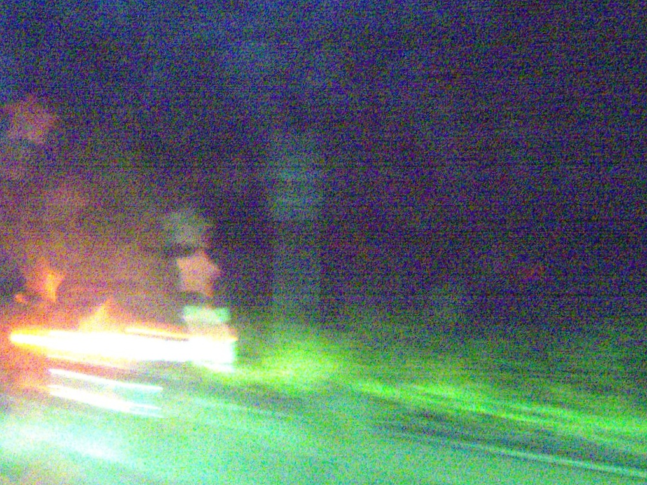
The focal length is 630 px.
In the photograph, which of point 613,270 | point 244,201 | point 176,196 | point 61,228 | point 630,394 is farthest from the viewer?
point 61,228

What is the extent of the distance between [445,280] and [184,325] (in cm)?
791

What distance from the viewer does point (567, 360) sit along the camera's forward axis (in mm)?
9193

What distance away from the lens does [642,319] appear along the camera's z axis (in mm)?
9419

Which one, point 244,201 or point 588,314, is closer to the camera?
point 588,314

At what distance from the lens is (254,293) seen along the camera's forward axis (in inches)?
538

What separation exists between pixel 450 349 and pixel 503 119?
378cm

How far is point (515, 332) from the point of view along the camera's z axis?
9.90m

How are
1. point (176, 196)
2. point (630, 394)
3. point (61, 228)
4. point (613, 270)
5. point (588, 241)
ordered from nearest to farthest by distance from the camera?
point (630, 394) < point (613, 270) < point (588, 241) < point (176, 196) < point (61, 228)

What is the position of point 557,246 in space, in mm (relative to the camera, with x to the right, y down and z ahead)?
(4021, 89, 11820)

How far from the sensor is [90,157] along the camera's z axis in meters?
17.9

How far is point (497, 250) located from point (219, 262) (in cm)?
711

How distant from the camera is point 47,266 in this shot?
60.2 feet

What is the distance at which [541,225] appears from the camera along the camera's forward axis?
1105 centimetres

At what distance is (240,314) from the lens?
5.77 meters

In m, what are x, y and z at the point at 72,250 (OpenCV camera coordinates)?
(-7.38, 0.23, 17.83)

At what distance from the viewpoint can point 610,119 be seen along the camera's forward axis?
38.2 ft

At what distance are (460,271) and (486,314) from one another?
1.46 m

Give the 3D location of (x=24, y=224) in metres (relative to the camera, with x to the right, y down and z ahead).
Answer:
(-9.00, -0.54, 18.09)

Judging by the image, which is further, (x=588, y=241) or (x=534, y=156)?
(x=588, y=241)

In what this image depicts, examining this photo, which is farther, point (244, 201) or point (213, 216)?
point (244, 201)

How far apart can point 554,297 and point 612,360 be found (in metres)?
1.68

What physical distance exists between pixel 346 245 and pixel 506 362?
161 inches
